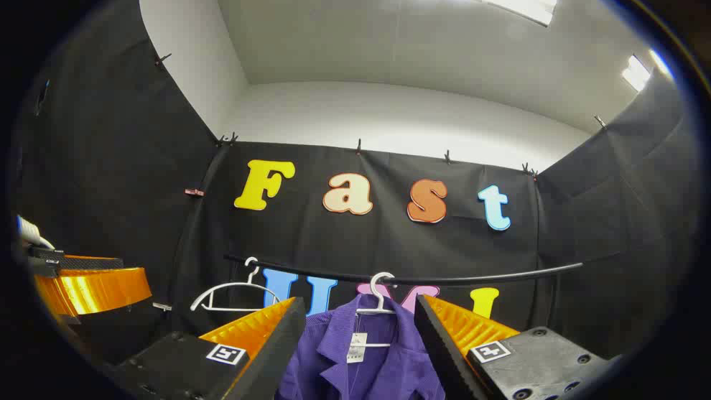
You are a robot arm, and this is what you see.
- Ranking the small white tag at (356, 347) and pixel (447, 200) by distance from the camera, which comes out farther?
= pixel (447, 200)
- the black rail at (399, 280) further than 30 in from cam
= No.
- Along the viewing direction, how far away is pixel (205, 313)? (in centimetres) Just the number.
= 69.7
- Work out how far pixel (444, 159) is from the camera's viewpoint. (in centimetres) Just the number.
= 113.7
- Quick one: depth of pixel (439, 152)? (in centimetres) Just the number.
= 117.4
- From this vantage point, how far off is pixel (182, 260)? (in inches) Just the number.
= 30.3
